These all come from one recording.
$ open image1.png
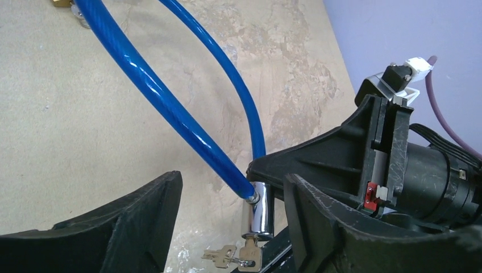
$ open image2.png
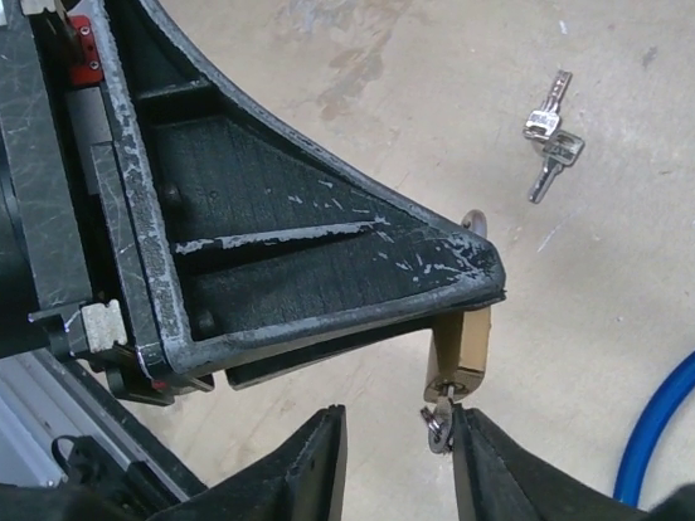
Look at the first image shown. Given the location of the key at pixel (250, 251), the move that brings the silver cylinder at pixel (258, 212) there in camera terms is 0 in left, 1 in down and 0 in back.
